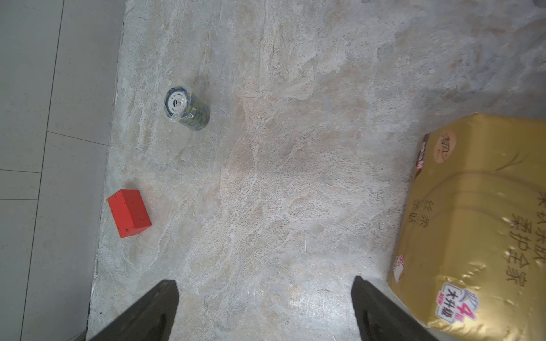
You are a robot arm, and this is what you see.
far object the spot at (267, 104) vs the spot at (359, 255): the spot at (267, 104)
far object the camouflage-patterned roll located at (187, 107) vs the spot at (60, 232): the spot at (60, 232)
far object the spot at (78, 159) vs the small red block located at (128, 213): the spot at (78, 159)
